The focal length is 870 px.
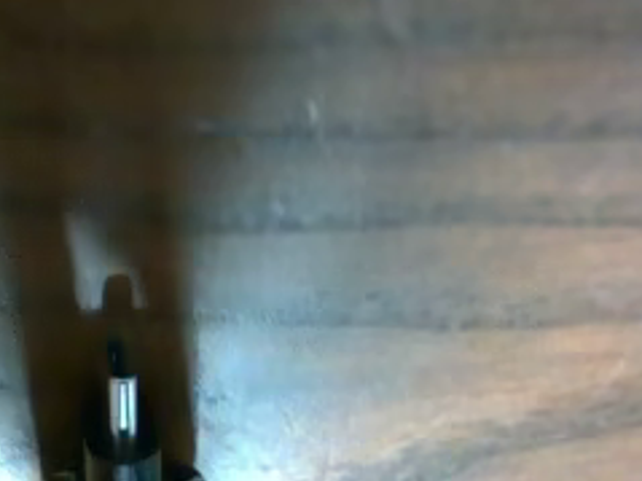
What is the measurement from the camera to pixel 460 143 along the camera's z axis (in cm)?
7.5

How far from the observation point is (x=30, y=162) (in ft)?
0.211

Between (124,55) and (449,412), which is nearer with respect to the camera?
(124,55)

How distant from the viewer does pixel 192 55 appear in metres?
0.063

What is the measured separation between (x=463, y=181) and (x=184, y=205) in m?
0.023

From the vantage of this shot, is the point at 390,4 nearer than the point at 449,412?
Yes

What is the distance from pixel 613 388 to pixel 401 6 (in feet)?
0.181

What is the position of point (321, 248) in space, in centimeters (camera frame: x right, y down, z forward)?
(0.0, 0.1, 7.8)

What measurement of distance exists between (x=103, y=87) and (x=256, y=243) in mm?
21

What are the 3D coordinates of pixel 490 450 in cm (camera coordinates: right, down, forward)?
(1.8, 2.3, 10.5)

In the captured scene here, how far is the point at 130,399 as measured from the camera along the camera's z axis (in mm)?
84

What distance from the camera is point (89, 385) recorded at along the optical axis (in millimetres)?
82

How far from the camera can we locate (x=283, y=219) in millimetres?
75

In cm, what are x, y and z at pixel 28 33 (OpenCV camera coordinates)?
(-2.0, -1.4, 5.8)

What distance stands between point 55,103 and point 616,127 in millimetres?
45

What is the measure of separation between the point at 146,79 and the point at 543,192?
0.037 meters

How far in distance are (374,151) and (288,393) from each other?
29mm

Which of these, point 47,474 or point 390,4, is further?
point 47,474

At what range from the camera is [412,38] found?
0.067m

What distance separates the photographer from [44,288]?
0.073 m

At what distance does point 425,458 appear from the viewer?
103 mm
